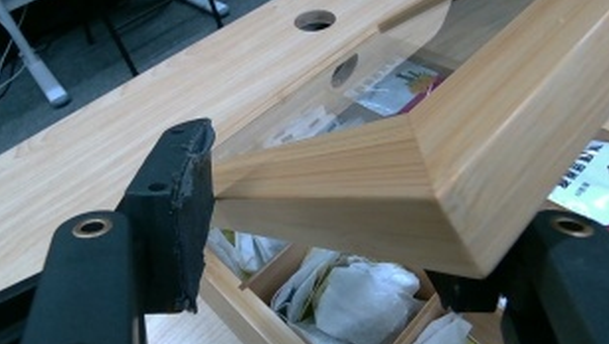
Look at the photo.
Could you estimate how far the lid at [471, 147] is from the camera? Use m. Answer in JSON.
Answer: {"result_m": 0.067}
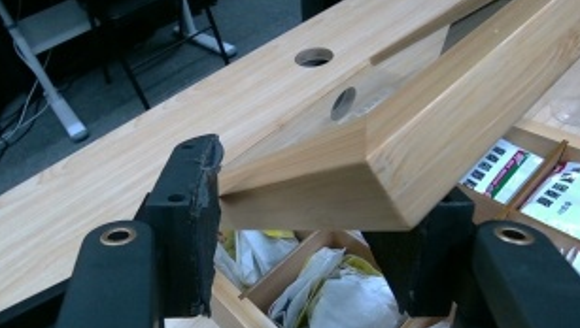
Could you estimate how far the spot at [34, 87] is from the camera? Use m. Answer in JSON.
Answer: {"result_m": 1.834}
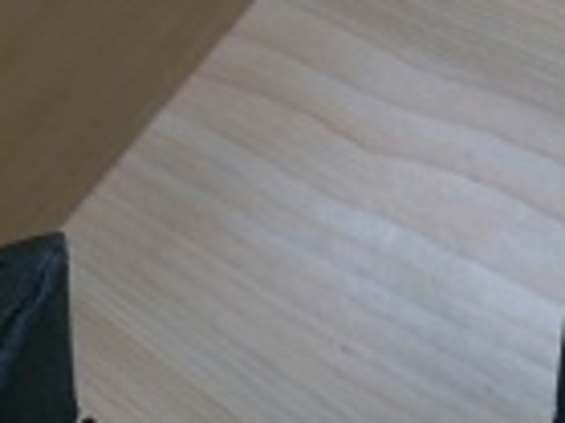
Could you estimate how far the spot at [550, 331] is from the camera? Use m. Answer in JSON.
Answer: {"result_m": 0.187}
